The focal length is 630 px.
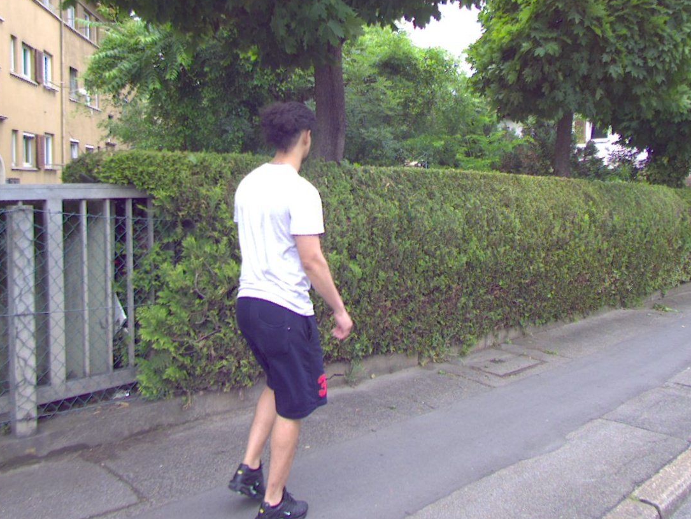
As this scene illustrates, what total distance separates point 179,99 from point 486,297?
8.74 metres

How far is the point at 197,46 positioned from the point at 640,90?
5.28 meters

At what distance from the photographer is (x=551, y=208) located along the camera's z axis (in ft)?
22.0

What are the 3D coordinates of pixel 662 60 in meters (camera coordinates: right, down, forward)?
(3.44, -2.11, 7.09)

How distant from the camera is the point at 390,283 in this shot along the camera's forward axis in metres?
4.86

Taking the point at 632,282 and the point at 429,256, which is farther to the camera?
the point at 632,282

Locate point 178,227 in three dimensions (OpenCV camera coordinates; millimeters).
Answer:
(-978, -174, 3623)

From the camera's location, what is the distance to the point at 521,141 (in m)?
13.3

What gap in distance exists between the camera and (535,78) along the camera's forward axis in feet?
24.1

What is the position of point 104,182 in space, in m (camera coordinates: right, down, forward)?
(-1.31, -0.40, 3.32)

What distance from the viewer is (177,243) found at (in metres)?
3.74

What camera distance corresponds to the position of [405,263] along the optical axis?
4.98 metres

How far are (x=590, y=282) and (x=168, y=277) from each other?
5589 millimetres

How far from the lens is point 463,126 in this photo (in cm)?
1398

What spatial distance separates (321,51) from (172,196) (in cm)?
166

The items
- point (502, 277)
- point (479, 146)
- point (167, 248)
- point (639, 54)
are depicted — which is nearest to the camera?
point (167, 248)

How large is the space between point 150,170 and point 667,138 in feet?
32.6

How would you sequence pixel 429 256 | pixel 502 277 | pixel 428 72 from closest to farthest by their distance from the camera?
pixel 429 256 → pixel 502 277 → pixel 428 72

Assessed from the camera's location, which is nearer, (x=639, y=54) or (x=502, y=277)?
(x=502, y=277)

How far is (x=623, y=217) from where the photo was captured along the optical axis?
26.1ft

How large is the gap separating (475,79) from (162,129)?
277 inches

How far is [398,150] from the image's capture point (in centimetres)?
1205

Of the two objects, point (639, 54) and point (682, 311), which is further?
point (682, 311)
